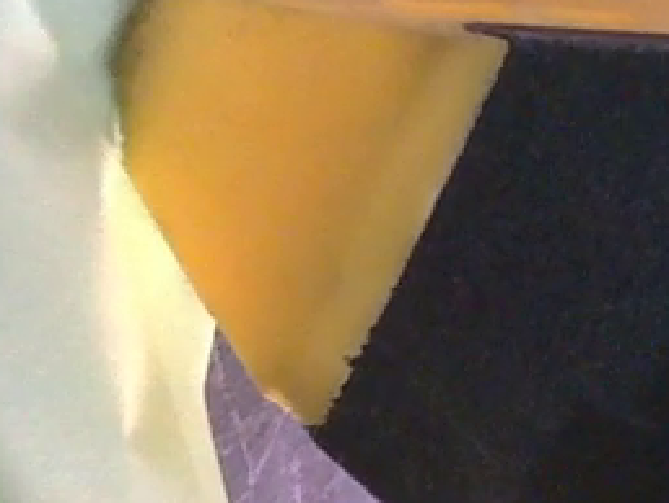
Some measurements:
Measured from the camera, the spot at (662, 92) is 0.072 metres away.
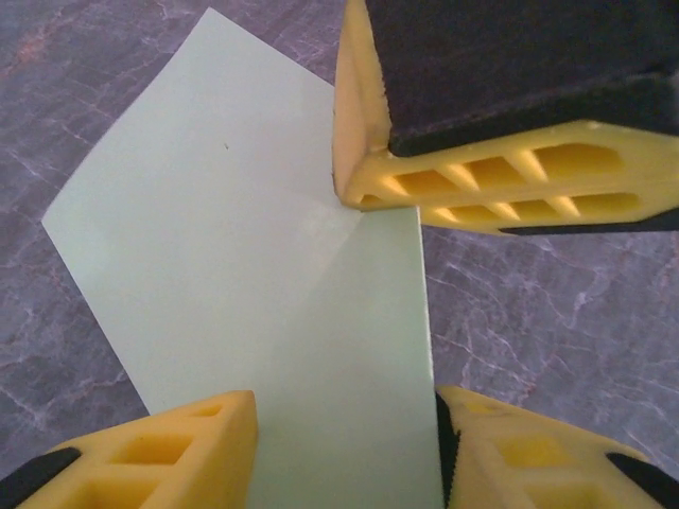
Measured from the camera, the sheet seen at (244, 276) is 0.124 metres away.
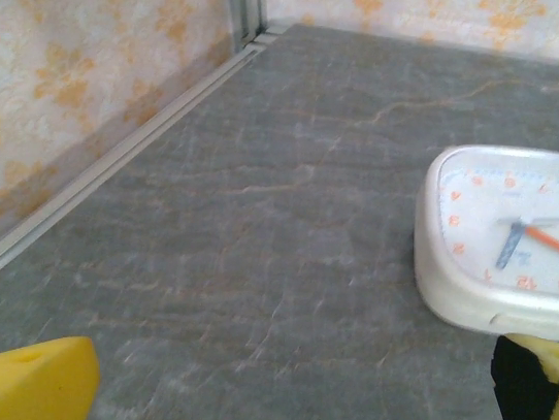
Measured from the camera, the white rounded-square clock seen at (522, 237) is 0.187 metres away.
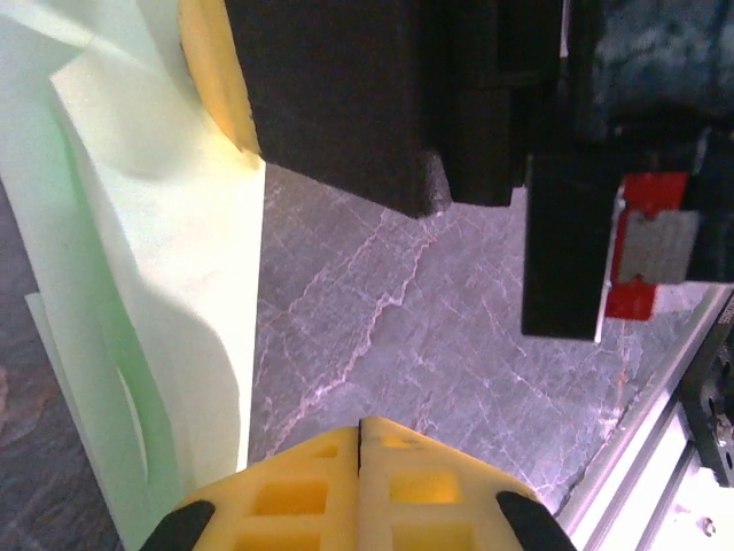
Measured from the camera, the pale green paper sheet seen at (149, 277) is 0.093 metres away.
